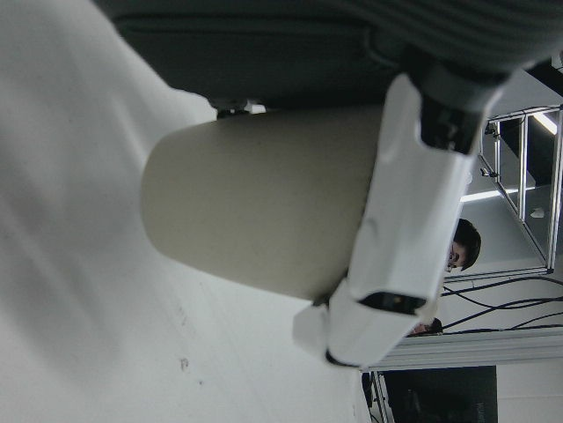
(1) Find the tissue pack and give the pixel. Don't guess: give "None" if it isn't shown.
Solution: None
(2) Camera-to-pixel (x=157, y=309) range? [mm]
Solution: about 213 mm
(3) what is distance between pixel (x=273, y=66) and pixel (x=259, y=198)
[mm]
Solution: about 38 mm
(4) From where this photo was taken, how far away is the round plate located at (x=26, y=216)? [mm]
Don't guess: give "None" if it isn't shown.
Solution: None
